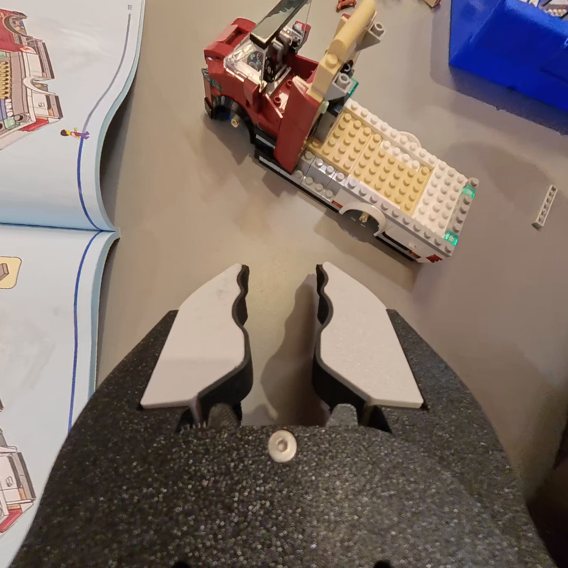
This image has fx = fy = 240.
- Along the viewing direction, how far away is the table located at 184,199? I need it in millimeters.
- 148 mm.
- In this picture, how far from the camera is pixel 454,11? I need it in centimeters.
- 22.7 cm from the camera.
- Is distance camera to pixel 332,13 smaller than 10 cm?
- No.
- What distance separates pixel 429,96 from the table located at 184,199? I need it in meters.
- They're about 0.227 m apart.
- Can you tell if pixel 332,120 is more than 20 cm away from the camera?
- No.
